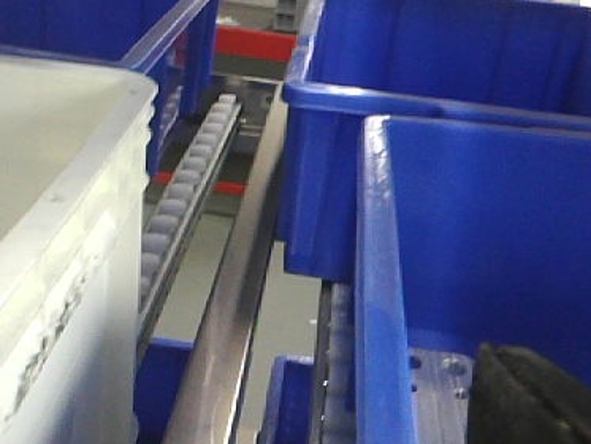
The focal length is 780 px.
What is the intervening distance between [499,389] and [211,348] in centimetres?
43.6

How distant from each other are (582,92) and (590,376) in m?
0.474

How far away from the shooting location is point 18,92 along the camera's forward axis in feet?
1.308

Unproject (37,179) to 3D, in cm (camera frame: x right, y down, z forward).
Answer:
(-13.9, -2.3, 41.6)

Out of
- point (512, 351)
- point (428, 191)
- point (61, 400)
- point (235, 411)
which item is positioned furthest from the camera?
point (428, 191)

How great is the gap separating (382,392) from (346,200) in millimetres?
334

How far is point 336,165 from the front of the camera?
0.648 m

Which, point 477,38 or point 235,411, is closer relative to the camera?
point 235,411

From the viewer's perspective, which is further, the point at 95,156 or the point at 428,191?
the point at 428,191

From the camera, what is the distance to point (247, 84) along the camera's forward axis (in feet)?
3.605

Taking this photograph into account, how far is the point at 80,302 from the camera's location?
32.2cm

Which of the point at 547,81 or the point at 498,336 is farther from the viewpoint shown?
the point at 547,81

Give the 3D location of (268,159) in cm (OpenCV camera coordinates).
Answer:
(-2.9, -6.7, 84.0)

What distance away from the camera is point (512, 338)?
25.55 inches

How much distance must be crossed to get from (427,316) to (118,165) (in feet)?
1.207

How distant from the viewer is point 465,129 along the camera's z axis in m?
0.575

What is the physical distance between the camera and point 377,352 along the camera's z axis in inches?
14.53

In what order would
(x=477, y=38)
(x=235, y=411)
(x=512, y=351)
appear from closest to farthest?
(x=512, y=351) < (x=235, y=411) < (x=477, y=38)

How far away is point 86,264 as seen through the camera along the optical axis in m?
0.323

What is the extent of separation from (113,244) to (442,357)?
0.820 ft

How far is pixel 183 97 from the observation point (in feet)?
3.329

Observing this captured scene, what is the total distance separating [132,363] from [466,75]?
0.703 metres

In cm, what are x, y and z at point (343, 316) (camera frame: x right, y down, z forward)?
(3.8, 7.7, 64.4)
